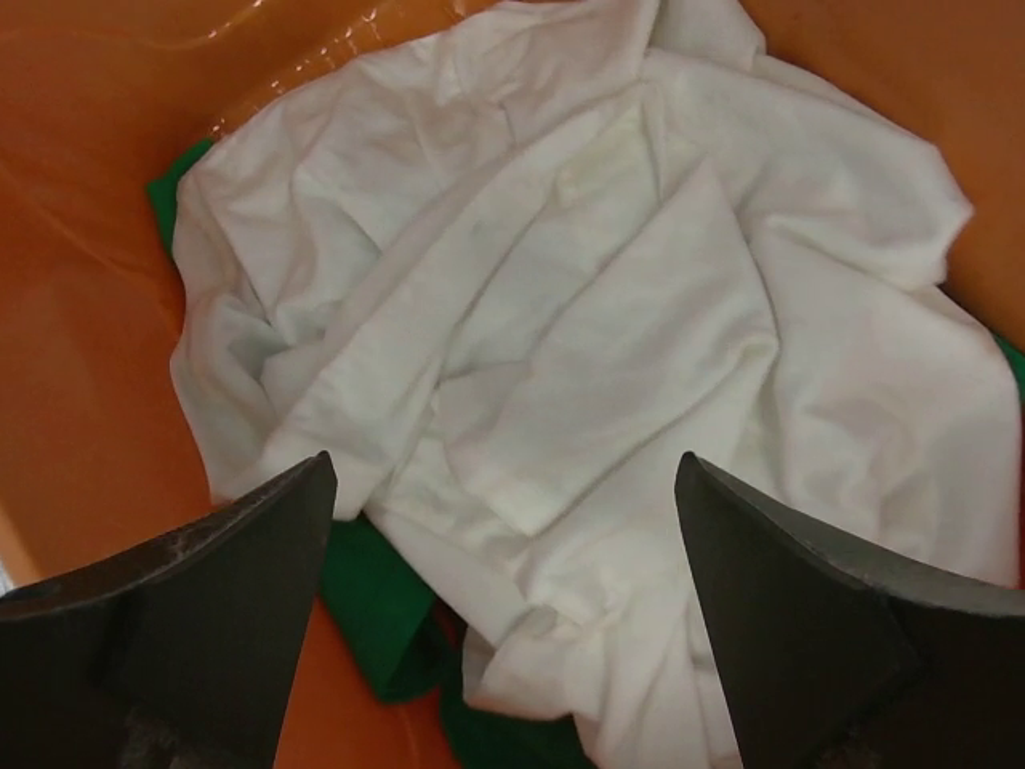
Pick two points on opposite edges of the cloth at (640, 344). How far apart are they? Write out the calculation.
Real size ≈ 22.4 cm
Endpoints: (370, 519), (937, 152)
Apparent size = √((937 - 370)² + (519 - 152)²) = 675 px
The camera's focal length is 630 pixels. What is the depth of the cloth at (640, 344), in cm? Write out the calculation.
Depth = focal length · real size / apparent size = 630 · 22.4 / 675 = 20.9 cm
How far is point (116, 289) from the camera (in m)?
0.235
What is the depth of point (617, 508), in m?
0.203
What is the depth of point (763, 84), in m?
0.216
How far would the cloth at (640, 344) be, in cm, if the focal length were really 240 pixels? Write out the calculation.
Depth = focal length · real size / apparent size = 240 · 22.4 / 675 = 8.0 cm
